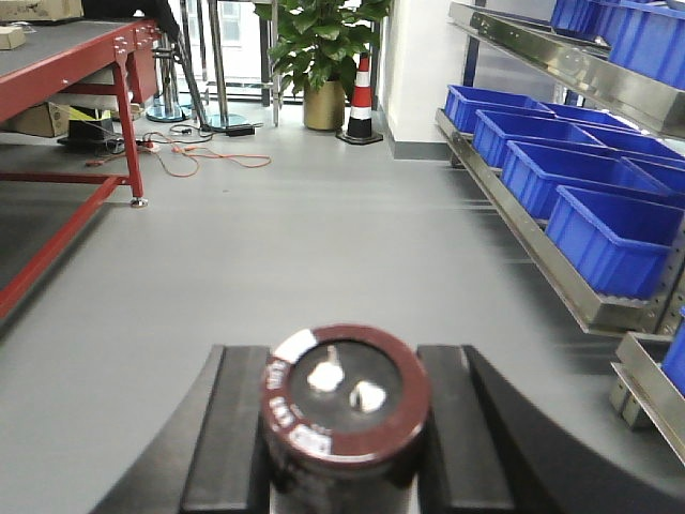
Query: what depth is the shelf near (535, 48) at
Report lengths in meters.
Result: 1.76 meters
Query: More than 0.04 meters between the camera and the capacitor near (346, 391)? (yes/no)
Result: yes
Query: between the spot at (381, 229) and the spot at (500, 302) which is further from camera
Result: the spot at (381, 229)
